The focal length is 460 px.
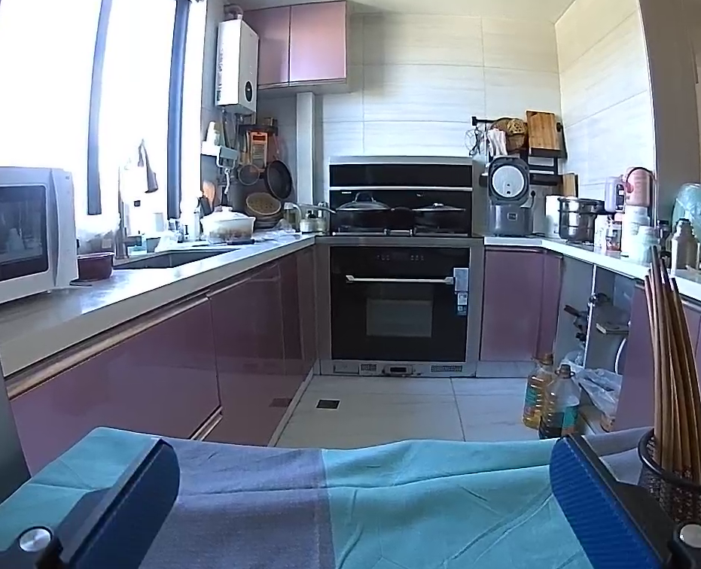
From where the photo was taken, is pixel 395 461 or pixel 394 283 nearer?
pixel 395 461

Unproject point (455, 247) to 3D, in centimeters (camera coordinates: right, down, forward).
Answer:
(57.6, -20.7, 250.0)

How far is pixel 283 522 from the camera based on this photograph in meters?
0.308

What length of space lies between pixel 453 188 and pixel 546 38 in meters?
1.370

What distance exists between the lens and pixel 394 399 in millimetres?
2334

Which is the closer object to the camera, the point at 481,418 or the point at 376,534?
the point at 376,534

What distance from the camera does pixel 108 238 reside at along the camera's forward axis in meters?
1.434

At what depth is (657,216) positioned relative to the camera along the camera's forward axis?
167.2cm

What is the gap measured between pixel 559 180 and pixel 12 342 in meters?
3.068

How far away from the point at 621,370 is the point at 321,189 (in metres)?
2.188

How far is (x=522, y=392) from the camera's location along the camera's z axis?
2353mm

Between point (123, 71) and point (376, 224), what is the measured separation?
163.9 cm

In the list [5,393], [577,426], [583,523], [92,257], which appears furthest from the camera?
[577,426]

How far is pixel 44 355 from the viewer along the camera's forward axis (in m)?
0.554

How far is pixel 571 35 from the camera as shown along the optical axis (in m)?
2.473

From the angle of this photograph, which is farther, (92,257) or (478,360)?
(478,360)

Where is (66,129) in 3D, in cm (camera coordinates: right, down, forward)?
(-106.7, -59.5, 144.5)

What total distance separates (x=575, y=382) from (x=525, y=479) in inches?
63.83

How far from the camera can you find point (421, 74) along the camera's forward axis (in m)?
2.911

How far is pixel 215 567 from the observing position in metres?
0.261

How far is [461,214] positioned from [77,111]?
2117mm

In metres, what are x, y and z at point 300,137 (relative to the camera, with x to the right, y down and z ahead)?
(-0.336, -0.992, 3.011)

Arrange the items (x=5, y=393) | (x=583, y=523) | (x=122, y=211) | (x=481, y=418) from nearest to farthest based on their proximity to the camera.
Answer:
(x=583, y=523) < (x=5, y=393) < (x=122, y=211) < (x=481, y=418)
